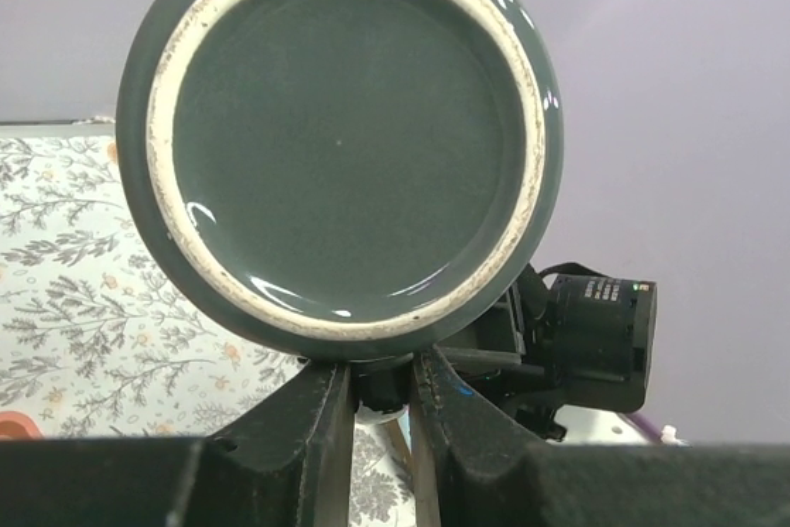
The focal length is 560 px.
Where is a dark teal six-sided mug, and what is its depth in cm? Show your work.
Position in the image: (339, 116)
Edges: (118, 146), (561, 146)
Size in the image = 561 − 118 = 443 px
Real size ≈ 7.9 cm
Depth = focal length × real size ÷ size in the image = 560 × 7.9 ÷ 443 = 10.0 cm
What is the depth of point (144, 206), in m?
0.10
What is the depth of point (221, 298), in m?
0.10
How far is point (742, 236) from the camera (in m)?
0.56
